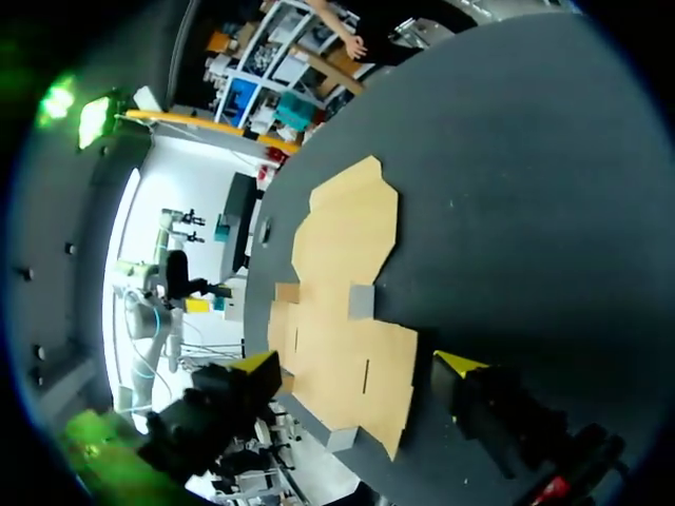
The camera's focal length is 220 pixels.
Q: Report the depth value at the surface at column 181, row 196. Round it.
A: Its depth is about 93 in.
Q: what is distance of the surface at column 529, row 234 to the camera
Round it.
A: Close to 5 in.
Q: Seen from the camera, which is farther off, the surface at column 300, row 328 or the surface at column 413, row 118?
A: The surface at column 300, row 328 is deeper.
Q: Between the surface at column 459, row 155 and the surface at column 181, row 196, how far is it? Round it.
A: That's roughly 139 in.
Q: Would the surface at column 236, row 133 be more than 20 in from the camera in this shot? (yes/no)
A: Yes.
Q: Please compute the straight-line distance between the surface at column 300, row 328 and the surface at column 529, row 234. Round it.
A: roughly 14 in
Q: Which of these two is further from the camera: the surface at column 459, row 155, the surface at column 348, row 257?
A: The surface at column 348, row 257 is further away.
